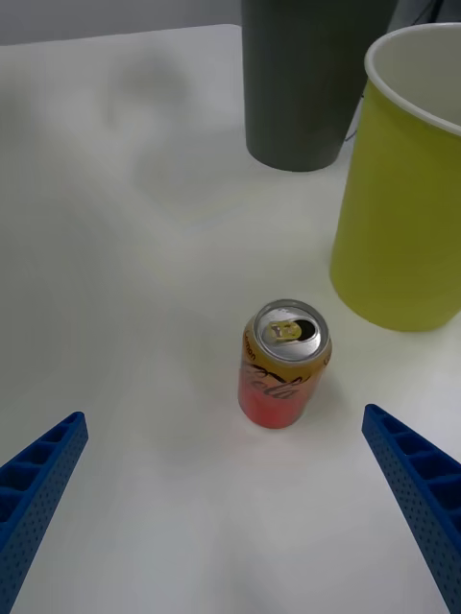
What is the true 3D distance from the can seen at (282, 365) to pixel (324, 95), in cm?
Around 40.6 cm.
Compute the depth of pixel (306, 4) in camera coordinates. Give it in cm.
Around 40.4 cm.
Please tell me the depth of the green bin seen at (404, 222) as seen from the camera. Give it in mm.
Around 309 mm.
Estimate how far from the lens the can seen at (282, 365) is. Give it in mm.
Around 257 mm.
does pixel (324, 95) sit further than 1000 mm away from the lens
No.
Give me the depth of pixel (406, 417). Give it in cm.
Around 36.3 cm.
